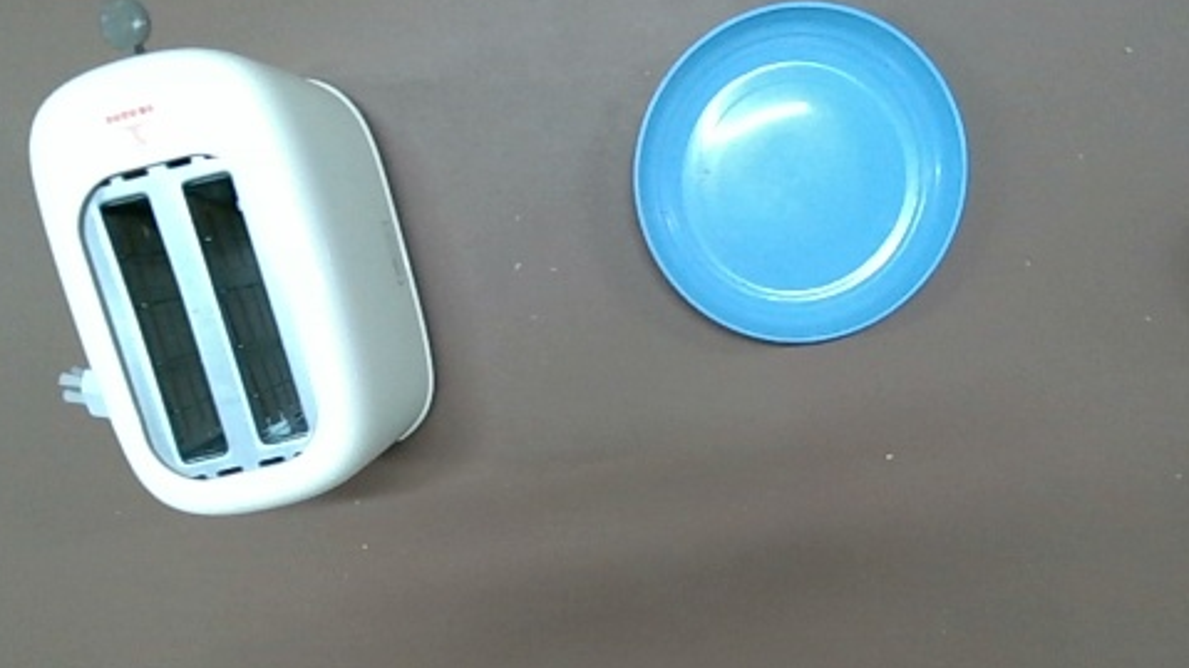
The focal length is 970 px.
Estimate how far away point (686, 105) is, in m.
0.576
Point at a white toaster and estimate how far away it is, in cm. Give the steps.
Pixel: (224, 237)
Opposite edges: (166, 49), (280, 502)
Size in the image = √((280 − 166)² + (502 − 49)²) = 467 px
True size ≈ 21.6 cm
Distance = focal length × true size ÷ size in the image = 970 × 21.6 ÷ 467 = 44.9 cm
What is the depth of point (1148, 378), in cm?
61.7
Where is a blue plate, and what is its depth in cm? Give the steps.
Pixel: (803, 142)
Opposite edges: (800, 3), (800, 341)
Size in the image = 341 − 3 = 338 px
True size ≈ 19.8 cm
Distance = focal length × true size ÷ size in the image = 970 × 19.8 ÷ 338 = 56.8 cm
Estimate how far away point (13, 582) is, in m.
0.658
